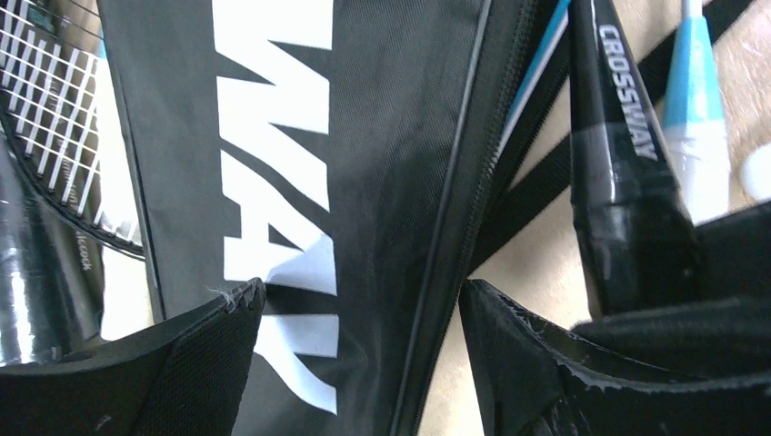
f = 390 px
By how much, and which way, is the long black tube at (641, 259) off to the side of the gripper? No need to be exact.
Best guess: 6 cm to the right.
